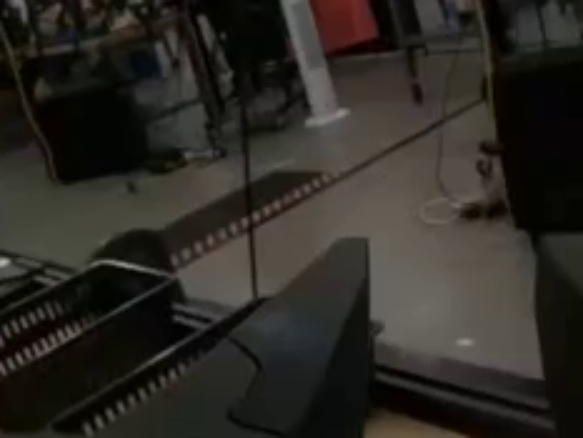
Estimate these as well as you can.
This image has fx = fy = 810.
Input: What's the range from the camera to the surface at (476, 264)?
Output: 2.47 metres.
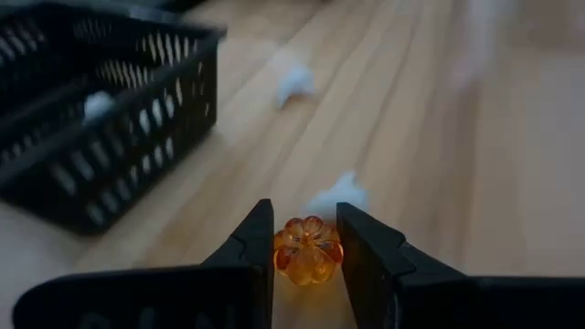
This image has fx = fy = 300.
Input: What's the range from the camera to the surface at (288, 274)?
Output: 0.09 metres.
